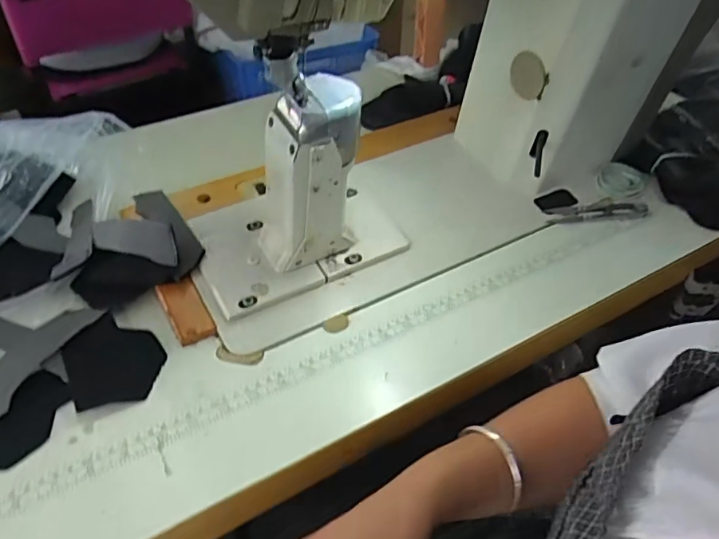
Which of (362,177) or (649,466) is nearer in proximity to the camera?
(649,466)

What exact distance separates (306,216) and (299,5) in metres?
0.189

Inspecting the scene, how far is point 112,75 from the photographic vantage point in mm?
1558

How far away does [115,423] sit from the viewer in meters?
0.445

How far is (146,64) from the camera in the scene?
1596 mm

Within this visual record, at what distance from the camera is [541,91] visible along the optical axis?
1.832ft

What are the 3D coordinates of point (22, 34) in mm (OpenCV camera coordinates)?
(-767, -535, 1289)

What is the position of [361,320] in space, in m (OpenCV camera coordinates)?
(0.001, 0.048, 0.523)

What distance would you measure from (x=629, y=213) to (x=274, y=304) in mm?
413

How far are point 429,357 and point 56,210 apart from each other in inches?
17.40

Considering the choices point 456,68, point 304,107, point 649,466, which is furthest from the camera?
point 456,68

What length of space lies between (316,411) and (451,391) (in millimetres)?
118

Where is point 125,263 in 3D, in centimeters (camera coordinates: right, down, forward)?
(-21.8, -0.6, 52.7)

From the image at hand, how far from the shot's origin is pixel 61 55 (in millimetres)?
1423

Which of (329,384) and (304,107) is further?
(329,384)

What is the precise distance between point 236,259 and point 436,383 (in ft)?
0.742

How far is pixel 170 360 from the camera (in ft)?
1.602

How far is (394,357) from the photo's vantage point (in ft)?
1.615

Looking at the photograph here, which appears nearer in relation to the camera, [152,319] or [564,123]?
[152,319]

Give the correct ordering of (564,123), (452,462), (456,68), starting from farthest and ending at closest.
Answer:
1. (456,68)
2. (564,123)
3. (452,462)

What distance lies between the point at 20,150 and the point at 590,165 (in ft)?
2.077

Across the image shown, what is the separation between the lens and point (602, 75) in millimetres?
544

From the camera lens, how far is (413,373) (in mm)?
480
